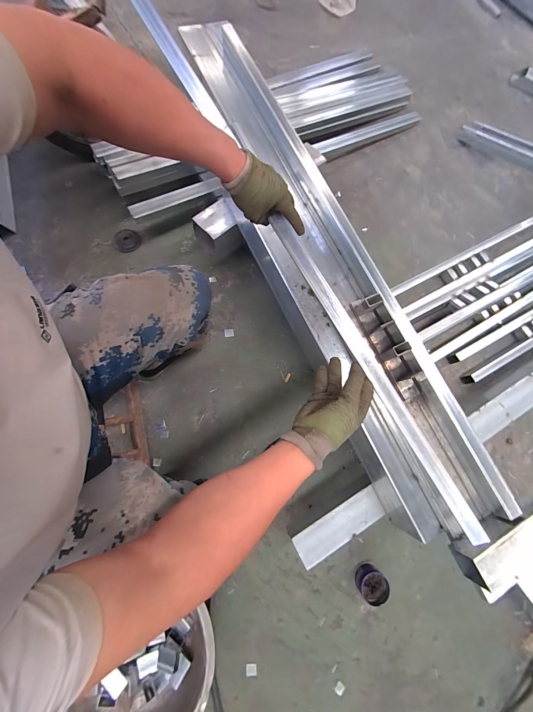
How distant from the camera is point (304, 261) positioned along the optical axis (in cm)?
47.6

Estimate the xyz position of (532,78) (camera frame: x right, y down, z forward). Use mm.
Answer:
(1266, -1317, 1258)

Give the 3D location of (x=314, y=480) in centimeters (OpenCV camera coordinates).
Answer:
(14.9, 38.6, 81.9)

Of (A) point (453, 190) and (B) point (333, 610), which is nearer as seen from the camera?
(B) point (333, 610)

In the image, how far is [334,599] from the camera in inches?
28.32

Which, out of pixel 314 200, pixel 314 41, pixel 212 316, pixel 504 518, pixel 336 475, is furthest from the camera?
pixel 314 41

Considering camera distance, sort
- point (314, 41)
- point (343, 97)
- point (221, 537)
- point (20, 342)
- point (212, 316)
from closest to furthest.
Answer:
point (20, 342) → point (221, 537) → point (212, 316) → point (343, 97) → point (314, 41)

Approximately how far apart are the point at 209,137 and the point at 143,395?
2.252 ft

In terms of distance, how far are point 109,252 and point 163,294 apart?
0.650m

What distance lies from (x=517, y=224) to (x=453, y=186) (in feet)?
0.936

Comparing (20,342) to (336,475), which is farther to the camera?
(336,475)

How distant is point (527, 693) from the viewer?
27.39 inches

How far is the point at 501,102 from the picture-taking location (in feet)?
4.248

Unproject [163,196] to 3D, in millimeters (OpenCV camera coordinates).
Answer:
(-321, -497, 825)

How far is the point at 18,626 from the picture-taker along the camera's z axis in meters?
0.176

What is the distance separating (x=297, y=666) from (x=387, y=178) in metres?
1.632

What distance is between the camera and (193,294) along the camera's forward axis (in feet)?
1.495

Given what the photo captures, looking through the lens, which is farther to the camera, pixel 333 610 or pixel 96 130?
pixel 333 610

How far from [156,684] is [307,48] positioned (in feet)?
7.561

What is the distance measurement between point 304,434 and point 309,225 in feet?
1.698

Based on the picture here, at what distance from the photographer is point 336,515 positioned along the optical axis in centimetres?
64.7

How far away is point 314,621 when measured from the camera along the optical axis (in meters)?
0.710

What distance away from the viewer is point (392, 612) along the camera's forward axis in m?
0.739
